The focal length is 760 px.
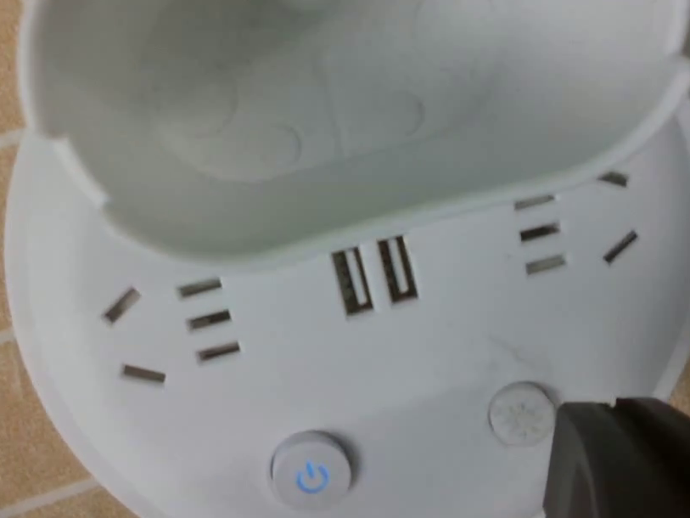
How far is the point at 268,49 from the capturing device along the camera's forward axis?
137 mm

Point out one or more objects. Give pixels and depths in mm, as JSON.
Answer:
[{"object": "power button", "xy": [311, 471], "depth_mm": 149}, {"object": "plain button", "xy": [520, 413], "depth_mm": 155}]

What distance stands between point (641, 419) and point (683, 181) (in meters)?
0.063

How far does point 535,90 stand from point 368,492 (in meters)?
0.084

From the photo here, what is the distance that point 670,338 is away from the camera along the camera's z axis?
157 millimetres

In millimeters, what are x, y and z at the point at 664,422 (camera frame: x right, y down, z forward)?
(44, 23, 109)

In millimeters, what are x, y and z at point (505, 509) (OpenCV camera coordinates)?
(33, 52, 161)

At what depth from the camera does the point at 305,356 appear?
14.7cm

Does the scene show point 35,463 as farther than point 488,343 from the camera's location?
Yes

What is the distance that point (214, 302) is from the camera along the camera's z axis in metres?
0.142

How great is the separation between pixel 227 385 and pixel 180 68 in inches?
2.33

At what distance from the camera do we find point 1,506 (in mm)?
177

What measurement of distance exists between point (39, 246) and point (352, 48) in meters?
0.067

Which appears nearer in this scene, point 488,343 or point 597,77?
point 597,77

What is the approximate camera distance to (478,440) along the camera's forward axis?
0.156m

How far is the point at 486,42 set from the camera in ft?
0.460

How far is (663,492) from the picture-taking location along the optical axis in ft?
0.306

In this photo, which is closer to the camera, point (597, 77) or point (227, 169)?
point (597, 77)
